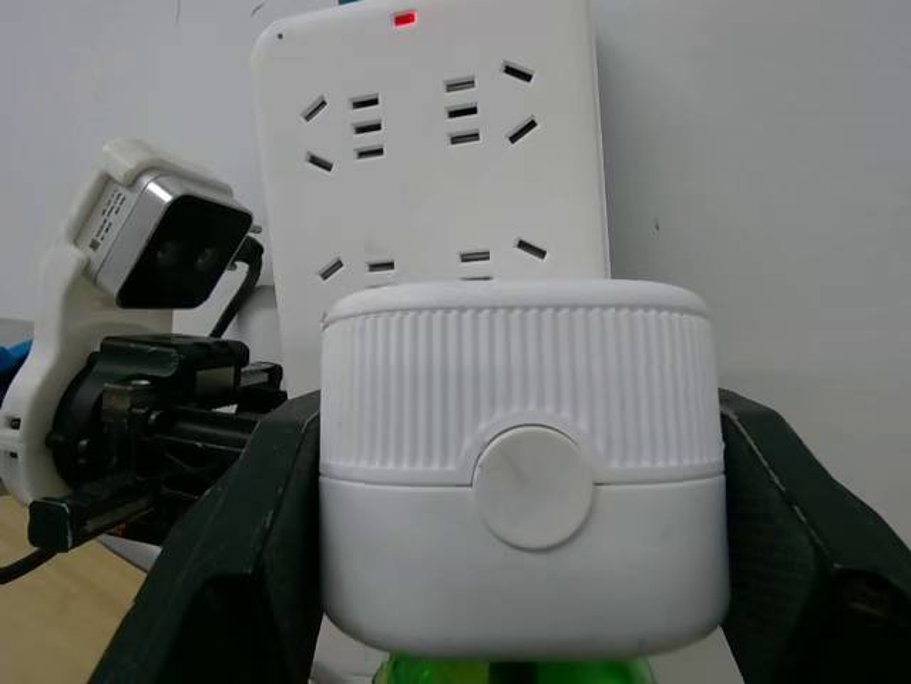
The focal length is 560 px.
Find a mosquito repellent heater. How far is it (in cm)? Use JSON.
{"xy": [514, 458], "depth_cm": 6.6}
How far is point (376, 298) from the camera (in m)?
0.072
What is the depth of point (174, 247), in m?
0.155
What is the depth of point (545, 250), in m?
0.128
